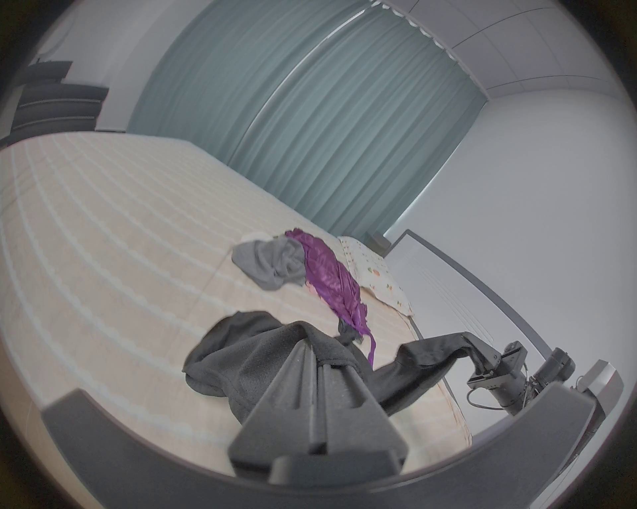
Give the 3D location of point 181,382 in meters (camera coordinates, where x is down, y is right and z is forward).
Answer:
(0.176, -0.187, 0.162)

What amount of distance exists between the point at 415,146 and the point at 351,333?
5.856 feet

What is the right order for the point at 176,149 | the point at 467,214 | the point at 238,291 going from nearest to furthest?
the point at 238,291 → the point at 176,149 → the point at 467,214

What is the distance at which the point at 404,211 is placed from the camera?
1667 millimetres

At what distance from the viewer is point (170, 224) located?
1.190 feet

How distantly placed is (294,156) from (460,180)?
1.476 metres

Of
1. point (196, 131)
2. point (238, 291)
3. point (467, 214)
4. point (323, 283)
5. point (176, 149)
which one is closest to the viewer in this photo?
point (238, 291)

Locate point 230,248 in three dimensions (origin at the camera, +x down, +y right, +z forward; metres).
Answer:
(-0.018, -0.250, 0.463)

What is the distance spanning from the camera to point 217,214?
550 millimetres

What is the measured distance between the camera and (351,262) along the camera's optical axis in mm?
1045

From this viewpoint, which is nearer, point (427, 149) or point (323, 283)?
point (323, 283)

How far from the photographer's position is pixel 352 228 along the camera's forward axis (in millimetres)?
1752

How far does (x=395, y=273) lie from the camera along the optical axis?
1.253 metres

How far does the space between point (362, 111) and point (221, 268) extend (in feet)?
5.581

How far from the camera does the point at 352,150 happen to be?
140.8cm

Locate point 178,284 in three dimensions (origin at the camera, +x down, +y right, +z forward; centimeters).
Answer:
(5.8, -26.8, 27.3)

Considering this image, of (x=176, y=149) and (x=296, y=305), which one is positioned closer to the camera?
(x=296, y=305)

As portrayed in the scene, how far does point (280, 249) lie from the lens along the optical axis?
0.452m

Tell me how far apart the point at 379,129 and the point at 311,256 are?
151.2cm

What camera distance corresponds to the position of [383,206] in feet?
5.427

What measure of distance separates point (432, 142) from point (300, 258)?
73.21 inches

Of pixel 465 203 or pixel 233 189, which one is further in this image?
pixel 465 203

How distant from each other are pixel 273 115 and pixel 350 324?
171.0 cm
